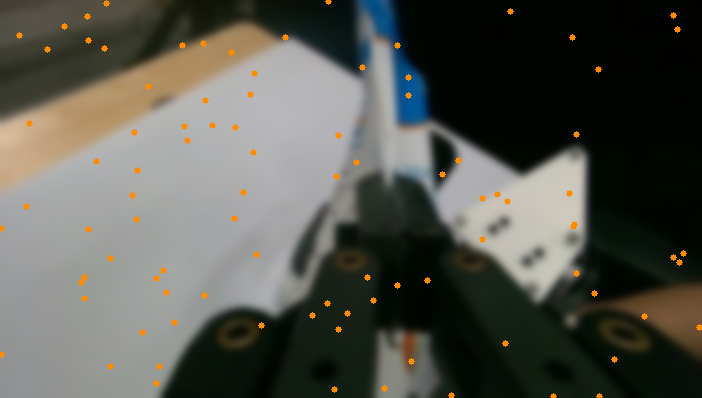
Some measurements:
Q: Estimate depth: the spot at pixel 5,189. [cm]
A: 29.5 cm
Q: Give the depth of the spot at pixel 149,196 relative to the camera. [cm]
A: 33.3 cm
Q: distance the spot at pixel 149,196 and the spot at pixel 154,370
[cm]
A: 15.6 cm
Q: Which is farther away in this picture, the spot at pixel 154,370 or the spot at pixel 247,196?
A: The spot at pixel 247,196
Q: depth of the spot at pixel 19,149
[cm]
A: 33.9 cm
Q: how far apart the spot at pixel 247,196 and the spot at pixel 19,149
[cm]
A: 21.6 cm
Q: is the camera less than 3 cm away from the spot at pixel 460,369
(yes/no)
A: No
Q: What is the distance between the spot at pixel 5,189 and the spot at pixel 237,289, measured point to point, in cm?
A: 20.7 cm
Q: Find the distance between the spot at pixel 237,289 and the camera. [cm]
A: 30.7 cm
